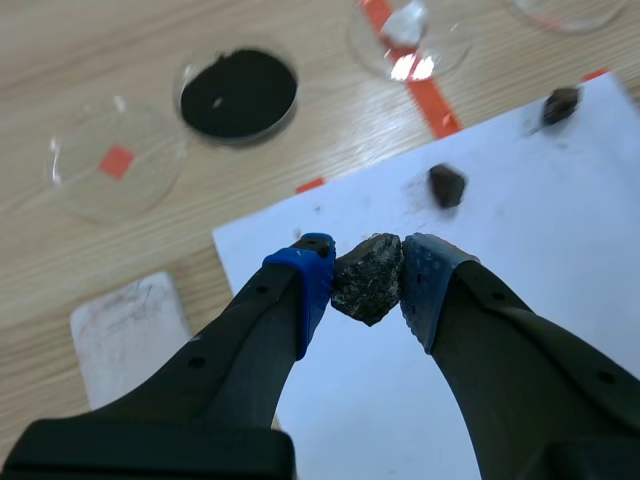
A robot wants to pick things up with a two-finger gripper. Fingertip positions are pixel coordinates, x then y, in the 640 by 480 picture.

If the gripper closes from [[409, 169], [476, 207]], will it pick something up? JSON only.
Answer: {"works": true}

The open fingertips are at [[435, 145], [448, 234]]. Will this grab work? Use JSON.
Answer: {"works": true}

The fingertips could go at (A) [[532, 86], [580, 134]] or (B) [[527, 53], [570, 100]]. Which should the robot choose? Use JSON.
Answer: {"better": "A", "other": "finger_hits_object"}

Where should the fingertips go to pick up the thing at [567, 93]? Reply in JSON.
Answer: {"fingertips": [[524, 112], [585, 109]]}

